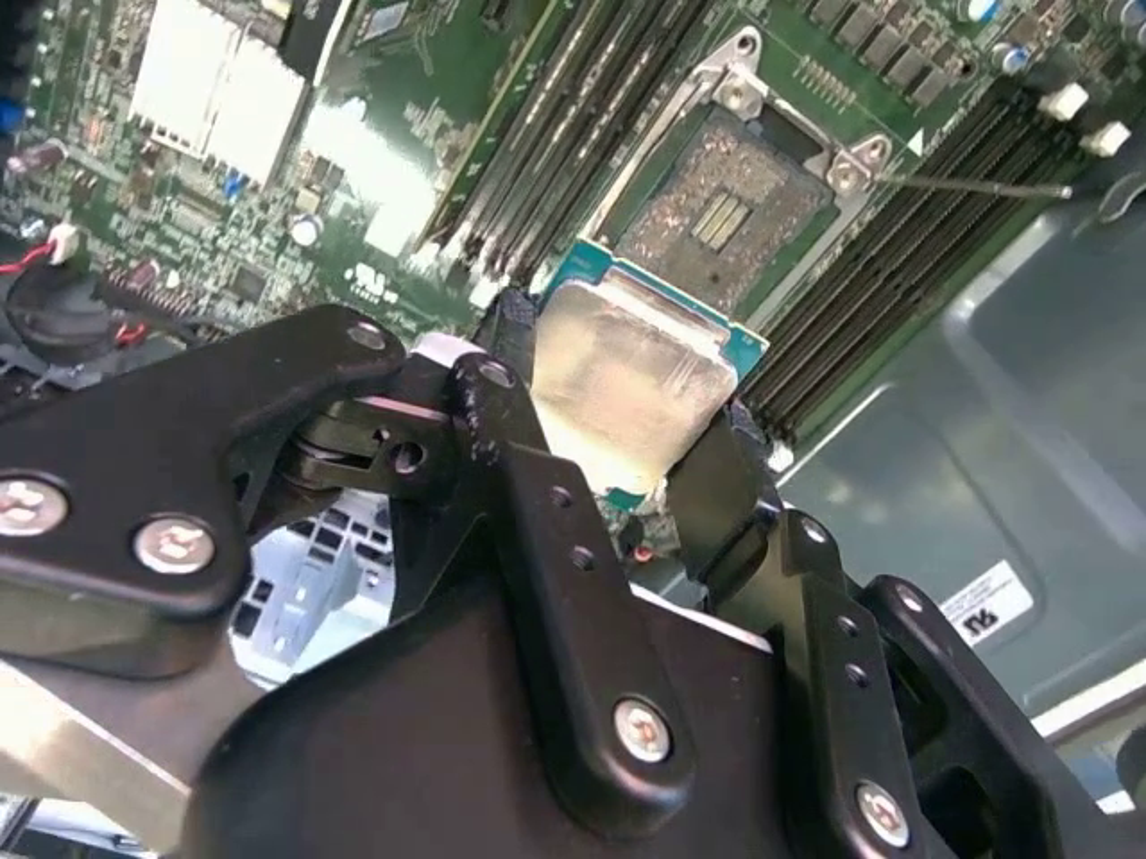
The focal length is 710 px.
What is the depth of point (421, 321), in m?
0.27
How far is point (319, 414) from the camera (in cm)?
9.8
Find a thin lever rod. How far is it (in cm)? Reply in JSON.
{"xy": [976, 185], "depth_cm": 23.5}
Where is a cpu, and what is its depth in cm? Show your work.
Location: (627, 385)
Endpoints: (539, 305), (701, 432)
Size in the image = √((701 − 539)² + (432 − 305)²) = 206 px
Physical size ≈ 4.3 cm
Distance from the camera = focal length × physical size ÷ size in the image = 710 × 4.3 ÷ 206 = 14.8 cm
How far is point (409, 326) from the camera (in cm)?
27.2
